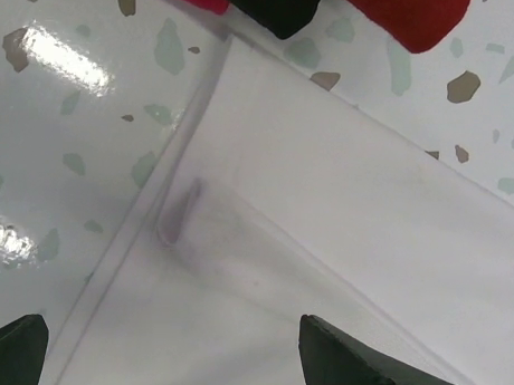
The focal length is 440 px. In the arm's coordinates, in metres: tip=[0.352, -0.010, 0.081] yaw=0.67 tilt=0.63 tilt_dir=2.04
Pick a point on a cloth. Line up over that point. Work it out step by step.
Cloth: at (203, 0)
Where the gripper would land: (155, 271)
Error right in the picture ≈ 0.019 m
Error up in the picture ≈ 0.118 m
Picture right, in the arm's axes = (cos(yaw), sin(yaw)) = (cos(0.67), sin(0.67)) = (0.784, 0.621)
Picture up, in the arm's axes = (-sin(yaw), cos(yaw)) = (-0.621, 0.784)
Move = error right × picture right + error up × picture up = 0.019 × (0.784, 0.621) + 0.118 × (-0.621, 0.784) = (-0.058, 0.104) m
Goal = tip + move = (0.352, -0.010) + (-0.058, 0.104) = (0.294, 0.094) m
Distance to move = √((-0.058)² + 0.104²) = 0.119 m
Already lined up (within 0.02 m)? 0.119 ≥ 0.02, so no
